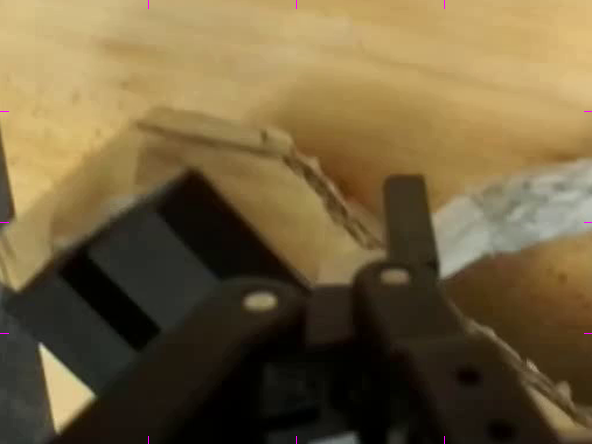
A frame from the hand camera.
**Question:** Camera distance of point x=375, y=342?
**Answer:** 11.4 cm

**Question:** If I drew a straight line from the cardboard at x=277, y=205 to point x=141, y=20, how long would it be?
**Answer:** 6.8 cm

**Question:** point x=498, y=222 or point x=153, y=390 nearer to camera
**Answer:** point x=153, y=390

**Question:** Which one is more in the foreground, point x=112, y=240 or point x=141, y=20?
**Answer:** point x=112, y=240

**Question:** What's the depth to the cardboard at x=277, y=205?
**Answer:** 21.1 cm

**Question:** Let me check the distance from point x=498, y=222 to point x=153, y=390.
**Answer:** 13.3 cm

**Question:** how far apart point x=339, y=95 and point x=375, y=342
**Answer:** 12.4 cm

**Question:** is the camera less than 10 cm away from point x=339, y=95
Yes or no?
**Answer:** no

